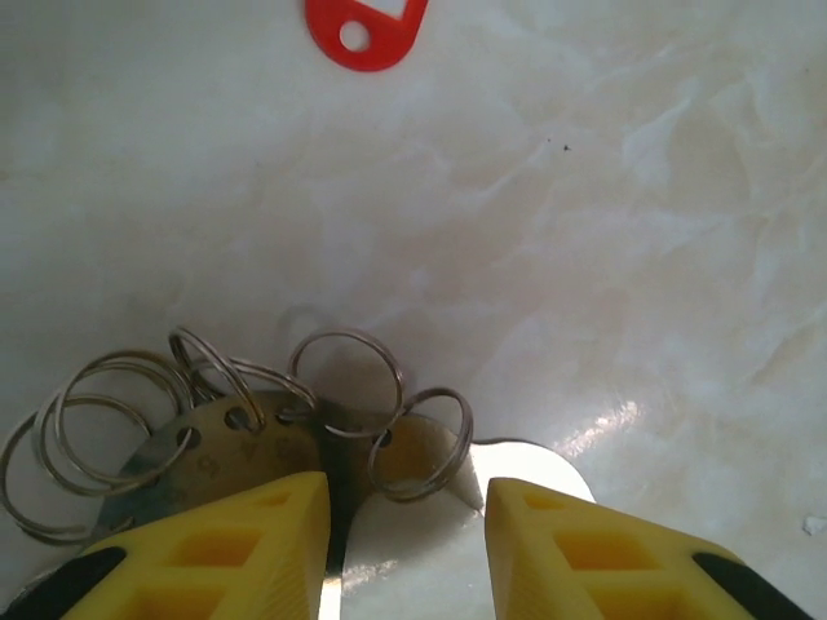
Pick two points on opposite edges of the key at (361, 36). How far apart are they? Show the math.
True size ≈ 2.0 cm
Edges: (313, 36), (416, 36)
Size in the image = 416 - 313 = 103 px
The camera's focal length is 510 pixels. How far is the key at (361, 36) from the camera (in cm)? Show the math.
Depth = focal length * true size / size in the image = 510 * 2.0 / 103 = 9.9 cm
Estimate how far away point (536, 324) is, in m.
0.110
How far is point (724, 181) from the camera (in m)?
0.118
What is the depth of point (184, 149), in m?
0.093
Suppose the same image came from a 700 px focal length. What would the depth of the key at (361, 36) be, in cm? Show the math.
Depth = focal length * true size / size in the image = 700 * 2.0 / 103 = 13.6 cm
